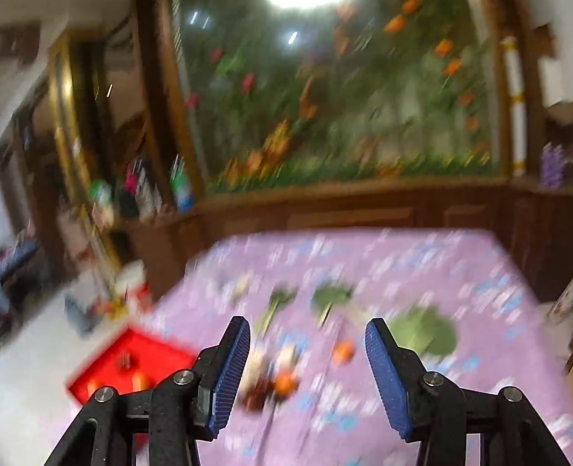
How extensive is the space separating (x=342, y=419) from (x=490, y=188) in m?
1.406

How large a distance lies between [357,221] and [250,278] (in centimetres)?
90.5

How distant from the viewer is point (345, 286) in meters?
0.588

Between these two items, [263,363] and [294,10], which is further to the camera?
[294,10]

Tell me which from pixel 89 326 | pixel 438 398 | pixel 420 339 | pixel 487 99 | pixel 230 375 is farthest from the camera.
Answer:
pixel 89 326

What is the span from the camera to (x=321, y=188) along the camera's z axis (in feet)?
4.844

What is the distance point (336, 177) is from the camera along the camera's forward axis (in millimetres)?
1493

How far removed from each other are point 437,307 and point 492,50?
1.433 meters

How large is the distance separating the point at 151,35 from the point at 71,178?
1.357m

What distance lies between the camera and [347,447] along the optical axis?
0.275 meters

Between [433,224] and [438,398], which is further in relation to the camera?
[433,224]

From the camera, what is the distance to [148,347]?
51.4 centimetres

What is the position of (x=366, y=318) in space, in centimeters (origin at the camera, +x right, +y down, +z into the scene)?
(15.0, 16.0, 49.5)

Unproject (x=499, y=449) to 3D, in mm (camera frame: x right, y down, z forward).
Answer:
(53, 54, 38)

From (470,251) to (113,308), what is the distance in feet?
8.402

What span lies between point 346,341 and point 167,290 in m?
1.774

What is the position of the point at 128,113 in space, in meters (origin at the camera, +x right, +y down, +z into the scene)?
(-1.350, -1.028, 1.958)

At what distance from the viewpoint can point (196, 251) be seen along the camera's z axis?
5.903 ft

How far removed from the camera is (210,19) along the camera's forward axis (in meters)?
1.262

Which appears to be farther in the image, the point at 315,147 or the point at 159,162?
the point at 159,162

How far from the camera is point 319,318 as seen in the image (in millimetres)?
528

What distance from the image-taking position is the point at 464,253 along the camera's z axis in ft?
1.998

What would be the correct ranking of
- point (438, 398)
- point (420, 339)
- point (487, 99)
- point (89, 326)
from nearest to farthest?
point (438, 398)
point (420, 339)
point (487, 99)
point (89, 326)
